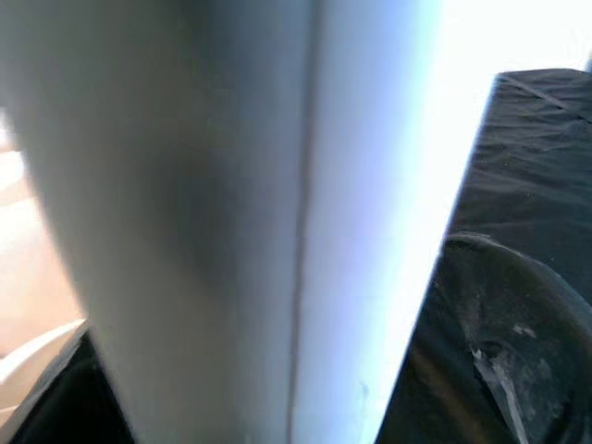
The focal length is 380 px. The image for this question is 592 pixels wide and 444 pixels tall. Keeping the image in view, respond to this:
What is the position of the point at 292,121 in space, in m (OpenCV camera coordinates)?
(0.000, -0.008, 0.029)

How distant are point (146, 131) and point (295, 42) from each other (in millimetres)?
15

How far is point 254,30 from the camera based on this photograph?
0.027m

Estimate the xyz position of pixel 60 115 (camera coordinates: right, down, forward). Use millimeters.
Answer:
(-25, -11, 39)

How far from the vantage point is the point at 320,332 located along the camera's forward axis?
38mm

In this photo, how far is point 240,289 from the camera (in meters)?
0.035

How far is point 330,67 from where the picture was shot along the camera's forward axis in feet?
0.092

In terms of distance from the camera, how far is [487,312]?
7.0 centimetres

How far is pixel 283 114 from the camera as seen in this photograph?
0.095 ft

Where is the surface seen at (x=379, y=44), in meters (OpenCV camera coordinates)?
(0.007, -0.014, 0.029)

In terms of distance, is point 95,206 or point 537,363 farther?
point 537,363

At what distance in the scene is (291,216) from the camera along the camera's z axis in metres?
0.032

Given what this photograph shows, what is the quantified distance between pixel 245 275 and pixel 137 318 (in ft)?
0.048

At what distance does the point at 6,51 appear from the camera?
4.0 centimetres

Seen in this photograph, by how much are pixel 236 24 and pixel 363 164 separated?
0.049 ft

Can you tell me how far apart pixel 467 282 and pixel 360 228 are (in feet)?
0.164

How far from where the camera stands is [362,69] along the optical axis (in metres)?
0.029

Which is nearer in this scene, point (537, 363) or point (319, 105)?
point (319, 105)

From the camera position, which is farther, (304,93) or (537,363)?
(537,363)
